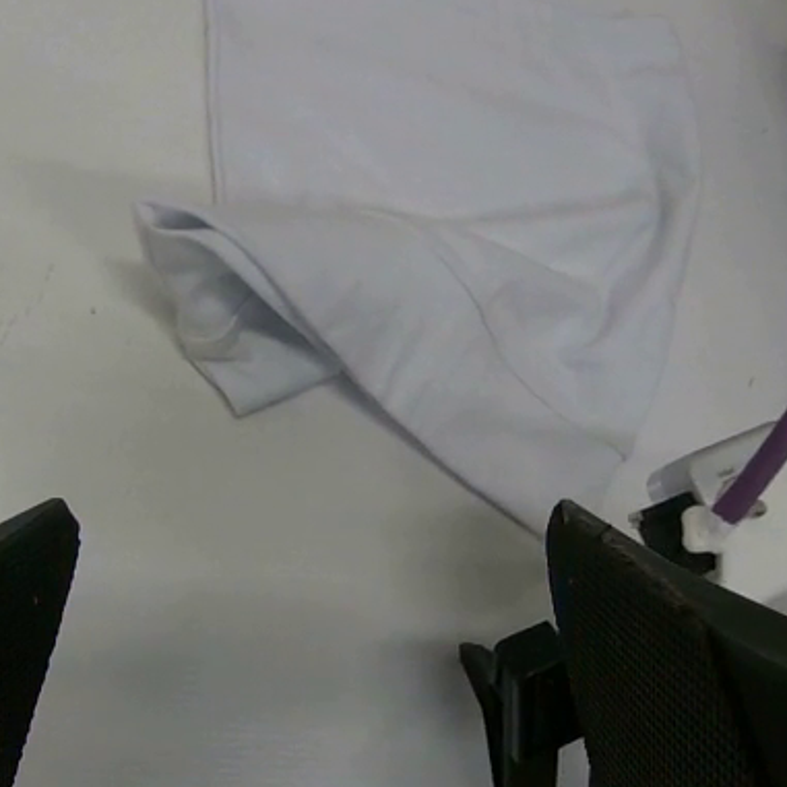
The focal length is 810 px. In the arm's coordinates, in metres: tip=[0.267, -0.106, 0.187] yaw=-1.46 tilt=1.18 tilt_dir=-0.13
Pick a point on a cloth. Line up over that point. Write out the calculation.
Cloth: pixel (447, 226)
Going straight down, the gripper lands at: (82, 557)
Gap right in the picture ≈ 0.164 m
Gap up in the picture ≈ 0.170 m
Picture right, in the arm's axes = (cos(yaw), sin(yaw)) = (cos(-1.46), sin(-1.46)) = (0.111, -0.994)
Picture up, in the arm's axes = (-sin(yaw), cos(yaw)) = (0.994, 0.111)
Move = gap right × picture right + gap up × picture up = 0.164 × (0.111, -0.994) + 0.170 × (0.994, 0.111) = (0.187, -0.144) m
Goal = tip + move = (0.267, -0.106) + (0.187, -0.144) = (0.454, -0.250) m
Length of the move = √(0.187² + (-0.144)²) = 0.236 m
Lined up before the move (within 0.02 m)? 0.236 ≥ 0.02, so no
